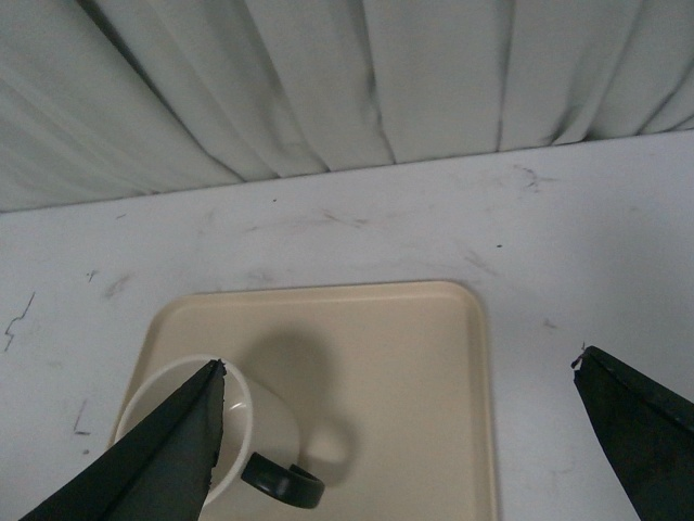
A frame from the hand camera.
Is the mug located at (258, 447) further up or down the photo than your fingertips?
down
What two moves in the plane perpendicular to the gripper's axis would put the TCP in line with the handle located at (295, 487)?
37 millimetres to the left; 159 millimetres down
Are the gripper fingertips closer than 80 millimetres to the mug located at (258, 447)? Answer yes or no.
no
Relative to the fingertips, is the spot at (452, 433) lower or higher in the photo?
lower
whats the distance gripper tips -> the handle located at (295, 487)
around 178 millimetres
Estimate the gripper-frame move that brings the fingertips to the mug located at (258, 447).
60 millimetres to the left; 147 millimetres down; 88 millimetres forward
